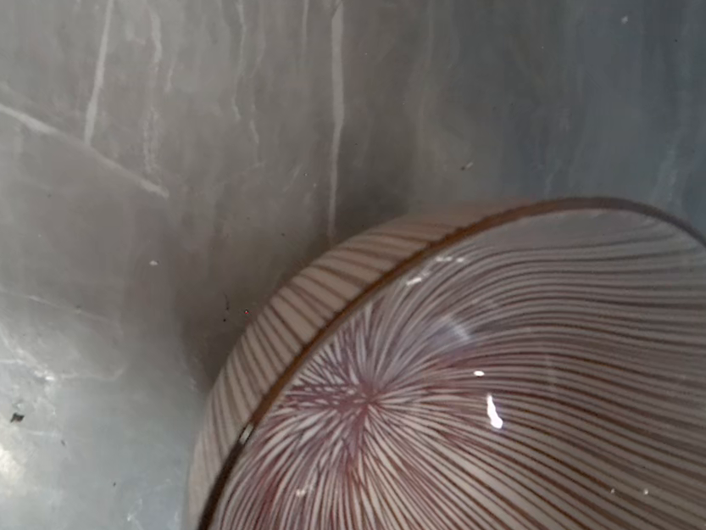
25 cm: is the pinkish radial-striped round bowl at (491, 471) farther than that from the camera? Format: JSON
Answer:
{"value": false}
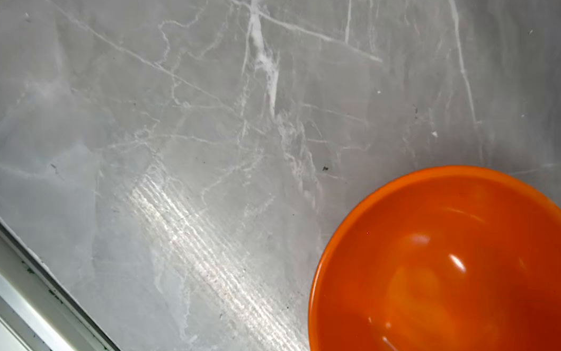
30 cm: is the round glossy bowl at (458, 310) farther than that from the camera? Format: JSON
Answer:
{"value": false}
